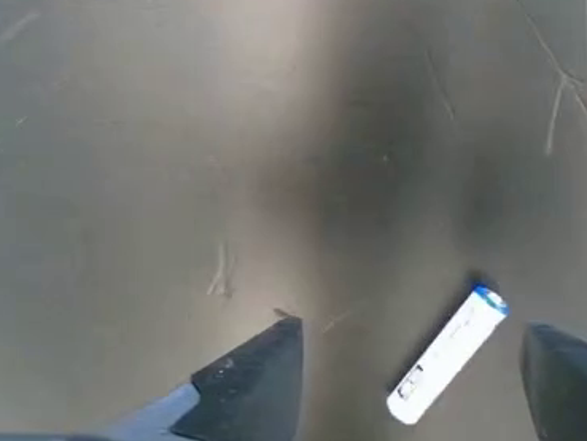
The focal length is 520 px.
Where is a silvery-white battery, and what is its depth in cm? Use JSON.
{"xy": [446, 355], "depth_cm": 14.4}
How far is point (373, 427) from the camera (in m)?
0.157
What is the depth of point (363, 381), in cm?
15.1
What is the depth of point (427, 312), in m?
0.143
